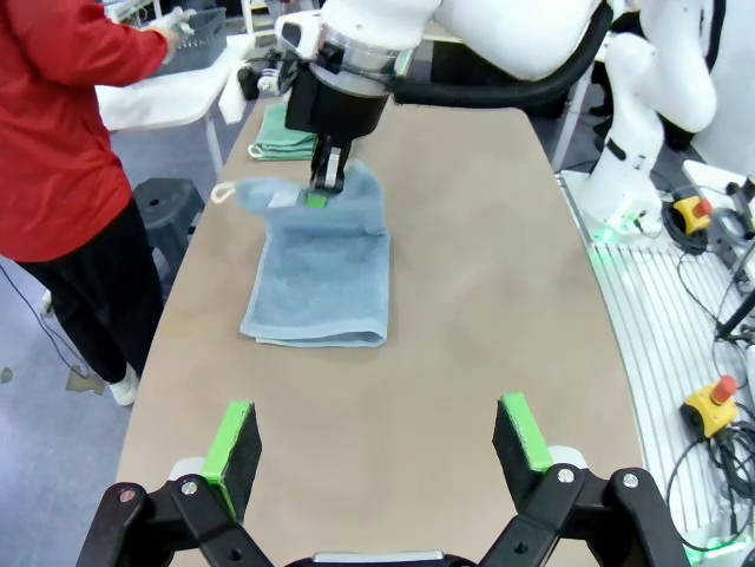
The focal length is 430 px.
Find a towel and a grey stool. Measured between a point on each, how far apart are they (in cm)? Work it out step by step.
Towel: at (321, 286), depth ≈ 54.9 cm
Grey stool: at (169, 203), depth ≈ 132.8 cm
Gap in the image plane ≈ 69.8 cm
Depth gap = 132.8 − 54.9 = 77.9 cm
Distance = √(gap in the image plane² + depth gap²) = √(69.8² + 77.9²) = 104.6 cm
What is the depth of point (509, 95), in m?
0.311
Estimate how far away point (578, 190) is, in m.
0.899
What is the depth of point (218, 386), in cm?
45.9
